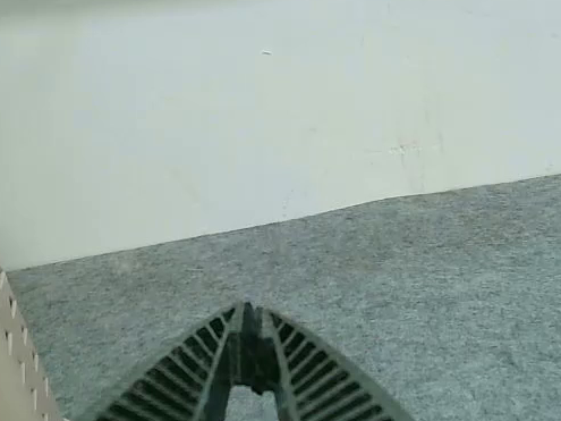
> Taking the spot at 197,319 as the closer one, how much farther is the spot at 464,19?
approximately 8.4 centimeters
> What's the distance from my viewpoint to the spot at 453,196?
approximately 49.4 centimeters
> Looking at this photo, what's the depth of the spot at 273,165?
approximately 47.2 centimeters
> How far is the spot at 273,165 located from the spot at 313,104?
approximately 6.5 centimeters
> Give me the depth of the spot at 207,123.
approximately 44.7 centimeters
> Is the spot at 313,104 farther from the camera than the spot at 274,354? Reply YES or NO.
YES
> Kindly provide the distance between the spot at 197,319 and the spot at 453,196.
approximately 27.7 centimeters
